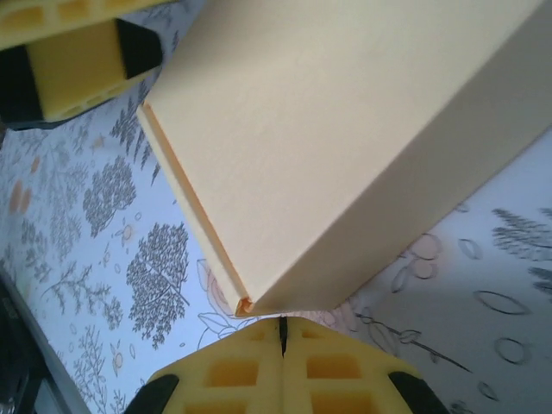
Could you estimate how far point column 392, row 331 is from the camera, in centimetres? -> 9.8 cm
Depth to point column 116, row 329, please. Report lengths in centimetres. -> 19.1 cm
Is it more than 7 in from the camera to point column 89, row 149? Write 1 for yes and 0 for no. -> 1
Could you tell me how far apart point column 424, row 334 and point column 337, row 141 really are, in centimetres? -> 6.0 cm
